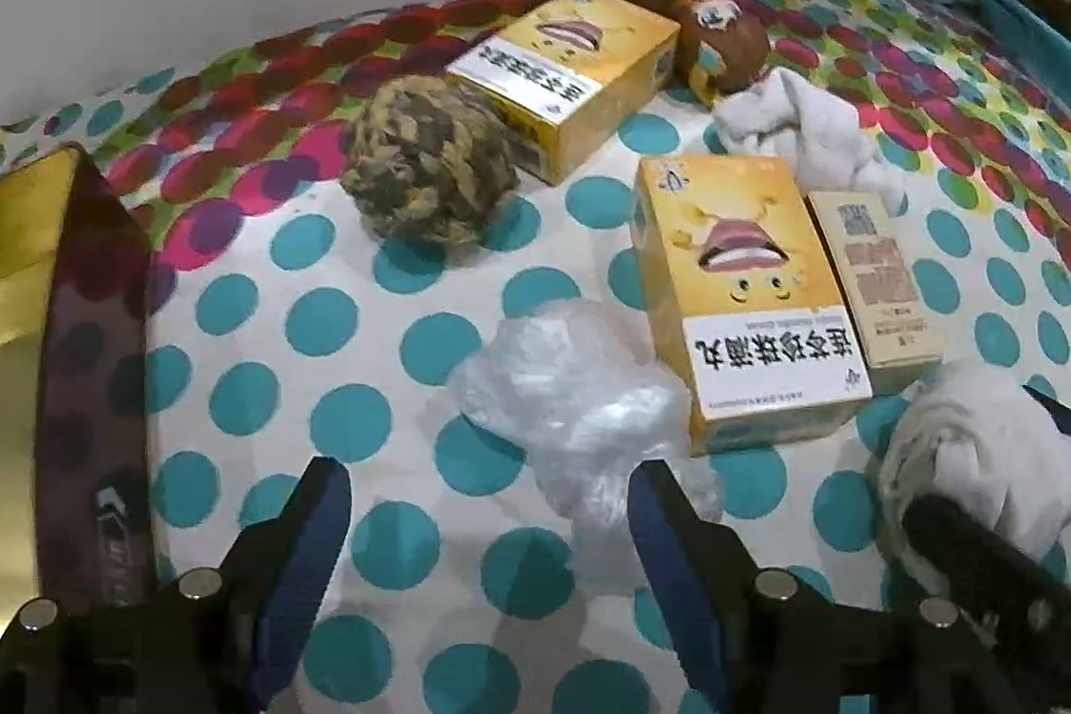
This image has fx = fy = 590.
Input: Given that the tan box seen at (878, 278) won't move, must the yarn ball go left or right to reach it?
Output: right
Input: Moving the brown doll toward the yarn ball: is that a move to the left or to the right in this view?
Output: left
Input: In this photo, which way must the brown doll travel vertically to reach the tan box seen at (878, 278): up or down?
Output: down
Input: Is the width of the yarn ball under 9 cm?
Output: yes
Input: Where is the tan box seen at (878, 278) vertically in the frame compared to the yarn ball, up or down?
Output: down
